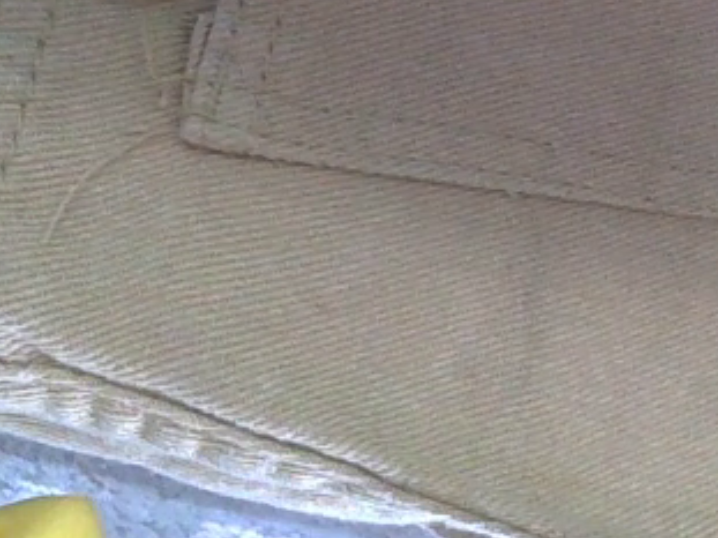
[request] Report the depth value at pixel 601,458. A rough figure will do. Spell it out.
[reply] seventeen centimetres
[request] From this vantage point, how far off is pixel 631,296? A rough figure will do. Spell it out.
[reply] seventeen centimetres
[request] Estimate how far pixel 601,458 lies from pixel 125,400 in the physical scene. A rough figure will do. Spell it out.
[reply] nine centimetres
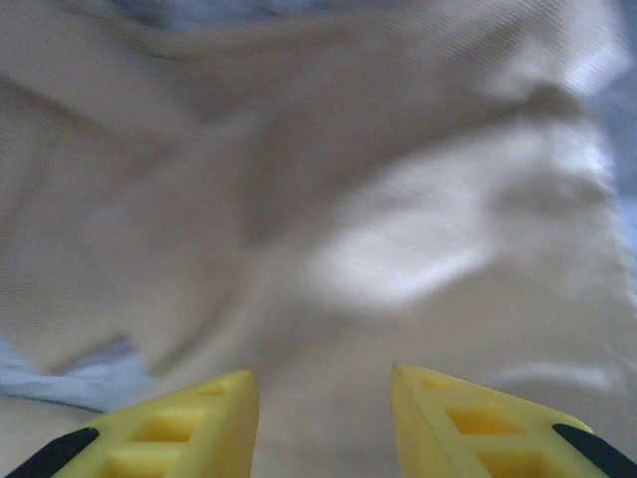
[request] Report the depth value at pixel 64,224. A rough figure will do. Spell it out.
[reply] twenty centimetres
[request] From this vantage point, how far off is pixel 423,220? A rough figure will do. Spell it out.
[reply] sixteen centimetres
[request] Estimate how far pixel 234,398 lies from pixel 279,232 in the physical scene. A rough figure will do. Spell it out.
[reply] eleven centimetres
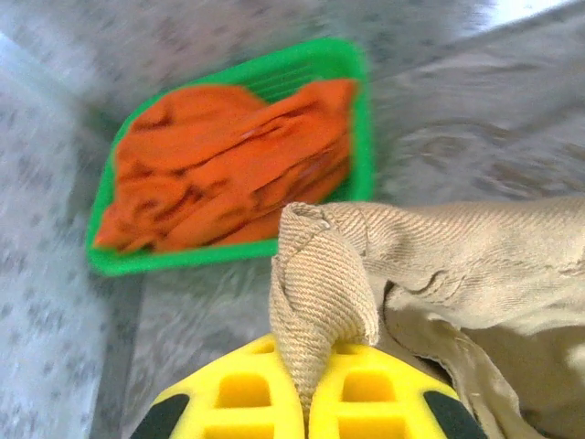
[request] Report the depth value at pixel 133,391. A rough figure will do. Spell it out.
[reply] forty-six centimetres
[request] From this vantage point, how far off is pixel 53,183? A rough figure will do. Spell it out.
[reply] forty-eight centimetres
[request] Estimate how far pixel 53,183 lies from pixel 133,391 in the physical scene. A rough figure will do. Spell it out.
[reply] thirty centimetres
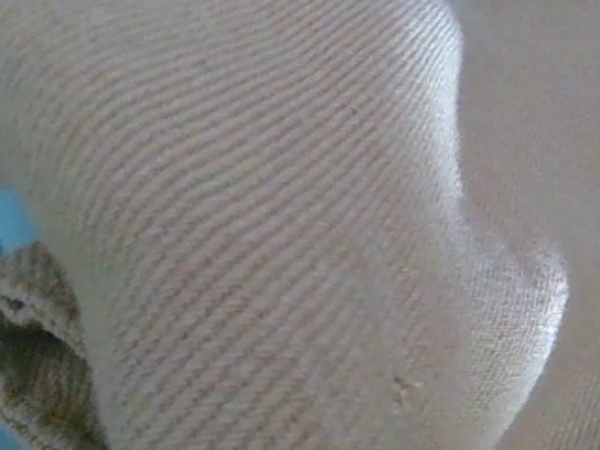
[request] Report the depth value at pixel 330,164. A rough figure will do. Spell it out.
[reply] seven centimetres
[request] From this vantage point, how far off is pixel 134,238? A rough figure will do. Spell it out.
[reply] six centimetres
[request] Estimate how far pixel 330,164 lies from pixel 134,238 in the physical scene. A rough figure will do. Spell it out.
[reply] two centimetres
